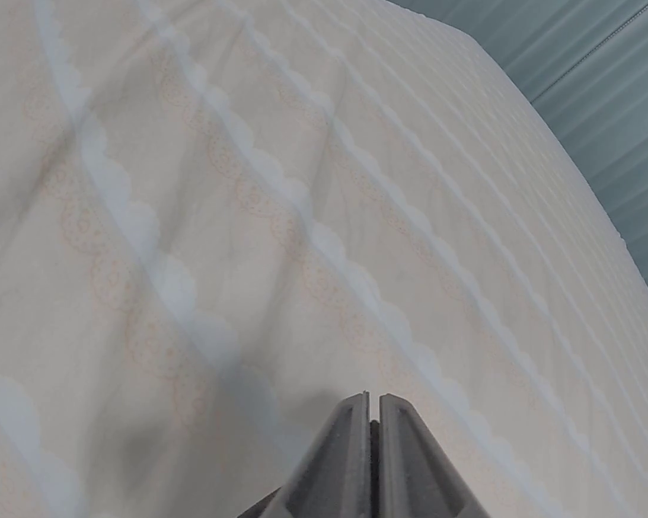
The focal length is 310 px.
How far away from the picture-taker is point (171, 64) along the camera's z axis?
0.549 feet

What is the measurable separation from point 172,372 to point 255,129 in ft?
0.452

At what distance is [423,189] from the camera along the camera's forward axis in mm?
231

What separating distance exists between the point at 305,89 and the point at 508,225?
23.8cm

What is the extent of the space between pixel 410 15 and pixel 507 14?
798 millimetres

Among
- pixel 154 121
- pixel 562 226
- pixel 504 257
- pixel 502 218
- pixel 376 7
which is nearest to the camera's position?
pixel 154 121

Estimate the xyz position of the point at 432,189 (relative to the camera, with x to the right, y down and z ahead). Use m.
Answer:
(0.088, -0.057, 0.238)

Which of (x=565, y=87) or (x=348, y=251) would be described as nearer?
(x=348, y=251)

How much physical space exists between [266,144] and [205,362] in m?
0.123

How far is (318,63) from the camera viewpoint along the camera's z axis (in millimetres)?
244

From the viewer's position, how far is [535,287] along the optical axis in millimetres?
258

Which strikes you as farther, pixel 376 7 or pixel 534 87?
pixel 534 87

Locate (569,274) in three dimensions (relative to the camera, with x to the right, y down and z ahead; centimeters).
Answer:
(31.2, 2.4, 32.0)

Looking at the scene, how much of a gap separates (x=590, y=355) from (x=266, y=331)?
0.363 m

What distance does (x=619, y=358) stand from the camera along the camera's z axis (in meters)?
0.313

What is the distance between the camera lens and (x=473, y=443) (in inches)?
5.98

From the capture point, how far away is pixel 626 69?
0.684 m

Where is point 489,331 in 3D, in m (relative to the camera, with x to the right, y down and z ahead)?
(0.116, 0.053, 0.198)

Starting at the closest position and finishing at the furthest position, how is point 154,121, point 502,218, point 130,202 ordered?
point 130,202, point 154,121, point 502,218

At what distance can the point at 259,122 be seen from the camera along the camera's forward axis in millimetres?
181

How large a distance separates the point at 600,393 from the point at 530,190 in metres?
0.285

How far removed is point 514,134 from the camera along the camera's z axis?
1.558 ft

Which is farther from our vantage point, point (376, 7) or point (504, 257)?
point (376, 7)
